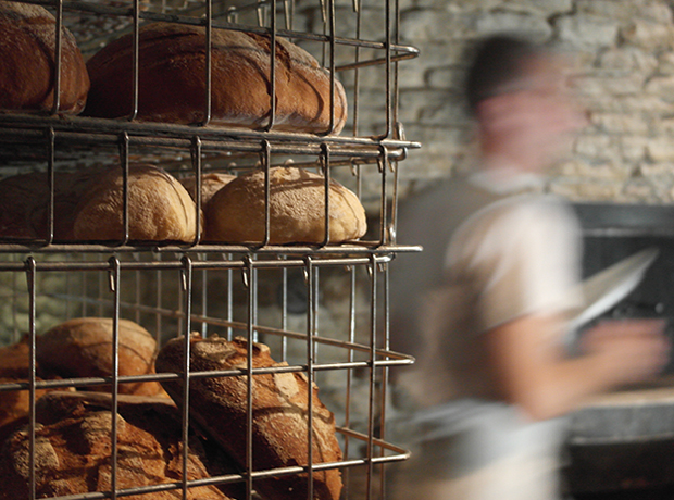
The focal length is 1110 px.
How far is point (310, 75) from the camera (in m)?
1.367
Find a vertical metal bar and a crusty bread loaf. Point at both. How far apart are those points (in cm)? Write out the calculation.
Vertical metal bar: pixel (50, 184), depth ≈ 120.6 cm
Crusty bread loaf: pixel (228, 79), depth ≈ 130.6 cm
Difference across the image ≈ 22.5 cm
Depth difference = 130.6 - 120.6 = 10.0 cm
Total distance = √(difference across the image² + depth difference²) = √(22.5² + 10.0²) = 24.6 cm
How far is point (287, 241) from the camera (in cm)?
133.4
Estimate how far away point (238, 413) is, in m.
1.321
